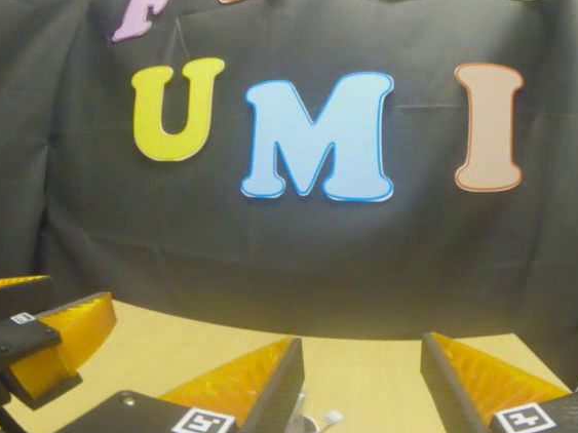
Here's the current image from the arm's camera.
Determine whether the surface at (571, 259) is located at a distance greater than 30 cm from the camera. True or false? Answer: true
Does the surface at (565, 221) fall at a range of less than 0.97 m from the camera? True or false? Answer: true
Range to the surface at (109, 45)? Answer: The depth is 95.1 cm.
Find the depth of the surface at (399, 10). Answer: Maybe 66.2 cm.
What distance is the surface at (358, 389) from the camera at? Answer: It's about 52.5 cm away.
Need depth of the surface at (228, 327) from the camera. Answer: 78.4 cm, roughly.
